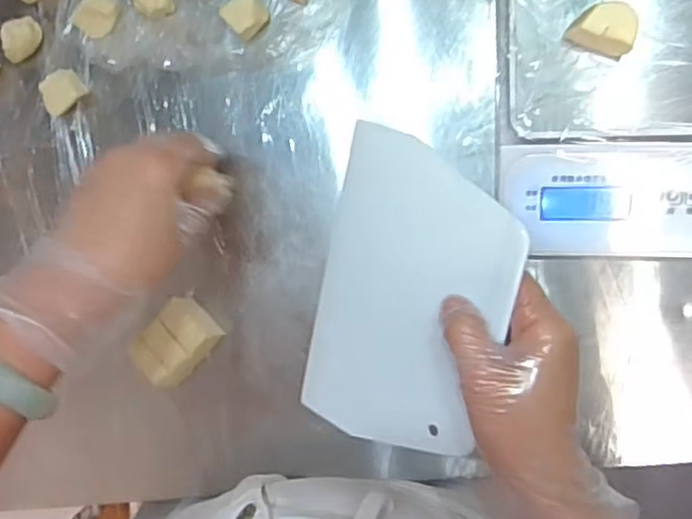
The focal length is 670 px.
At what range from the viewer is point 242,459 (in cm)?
52.2

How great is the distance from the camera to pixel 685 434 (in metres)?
0.462

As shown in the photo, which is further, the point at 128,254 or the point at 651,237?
the point at 651,237

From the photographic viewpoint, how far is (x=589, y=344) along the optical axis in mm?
449

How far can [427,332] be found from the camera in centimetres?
38.7

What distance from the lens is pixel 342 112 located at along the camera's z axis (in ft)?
1.551

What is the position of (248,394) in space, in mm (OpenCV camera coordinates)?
(-72, 100, 519)

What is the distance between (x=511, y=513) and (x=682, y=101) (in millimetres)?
252

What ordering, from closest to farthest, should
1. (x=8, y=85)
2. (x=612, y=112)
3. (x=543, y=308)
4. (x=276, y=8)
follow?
(x=543, y=308) → (x=612, y=112) → (x=276, y=8) → (x=8, y=85)

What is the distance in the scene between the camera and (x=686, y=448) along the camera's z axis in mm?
461

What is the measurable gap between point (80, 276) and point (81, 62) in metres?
0.230

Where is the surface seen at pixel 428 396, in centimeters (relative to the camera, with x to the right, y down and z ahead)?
(4.9, 7.8, 39.3)

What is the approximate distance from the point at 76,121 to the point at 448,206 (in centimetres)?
30.3

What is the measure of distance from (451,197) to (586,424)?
202mm

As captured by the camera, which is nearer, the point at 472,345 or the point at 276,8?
the point at 472,345

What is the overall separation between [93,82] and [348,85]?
193 millimetres

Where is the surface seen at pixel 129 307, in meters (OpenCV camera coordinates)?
(-0.117, 0.025, 0.375)

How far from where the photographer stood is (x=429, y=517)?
0.438m

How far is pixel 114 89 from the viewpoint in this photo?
1.652 feet

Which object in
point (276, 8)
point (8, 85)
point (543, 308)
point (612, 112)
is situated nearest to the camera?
point (543, 308)

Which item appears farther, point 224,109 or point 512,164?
point 224,109

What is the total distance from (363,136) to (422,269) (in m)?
0.088

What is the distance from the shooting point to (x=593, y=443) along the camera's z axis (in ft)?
1.510
